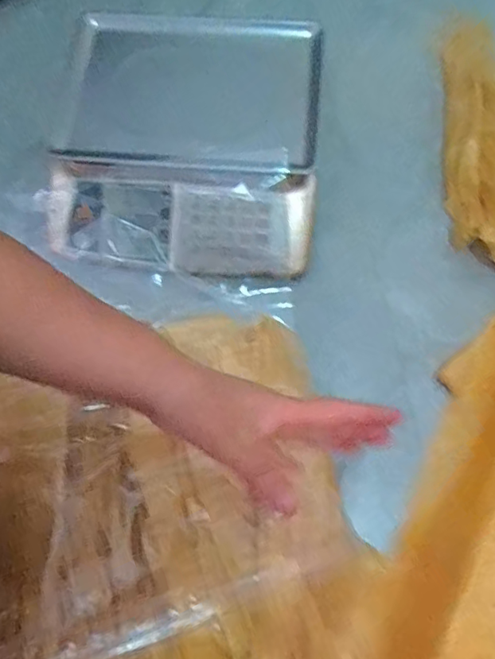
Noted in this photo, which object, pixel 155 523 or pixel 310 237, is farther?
pixel 310 237

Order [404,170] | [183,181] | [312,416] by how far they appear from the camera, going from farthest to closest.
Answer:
[404,170]
[183,181]
[312,416]

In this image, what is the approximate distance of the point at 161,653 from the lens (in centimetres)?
43.3

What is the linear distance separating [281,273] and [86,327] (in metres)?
0.382

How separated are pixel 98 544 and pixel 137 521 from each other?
0.035 meters

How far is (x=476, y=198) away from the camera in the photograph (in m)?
0.644

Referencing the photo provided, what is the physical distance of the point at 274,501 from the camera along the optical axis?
0.485 m

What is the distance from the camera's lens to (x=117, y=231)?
65.5 centimetres

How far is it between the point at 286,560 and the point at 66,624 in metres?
0.181

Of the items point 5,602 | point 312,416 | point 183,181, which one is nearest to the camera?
point 312,416

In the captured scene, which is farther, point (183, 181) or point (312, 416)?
point (183, 181)

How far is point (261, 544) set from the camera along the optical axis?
46.8 cm

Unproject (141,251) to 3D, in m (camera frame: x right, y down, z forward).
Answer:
(-0.137, -0.101, 0.666)

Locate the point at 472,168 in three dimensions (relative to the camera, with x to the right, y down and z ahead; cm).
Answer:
(28.9, -20.7, 66.4)

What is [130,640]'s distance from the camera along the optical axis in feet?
1.404

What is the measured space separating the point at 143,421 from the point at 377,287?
0.361m

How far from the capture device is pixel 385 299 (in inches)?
26.83

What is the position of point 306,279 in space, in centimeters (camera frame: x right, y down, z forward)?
(7.7, -6.6, 68.0)

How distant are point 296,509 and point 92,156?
472 millimetres

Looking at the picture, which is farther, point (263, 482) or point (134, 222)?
point (134, 222)

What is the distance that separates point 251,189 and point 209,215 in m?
0.063

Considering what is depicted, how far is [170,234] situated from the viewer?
65.7cm

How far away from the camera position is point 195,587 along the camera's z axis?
444mm
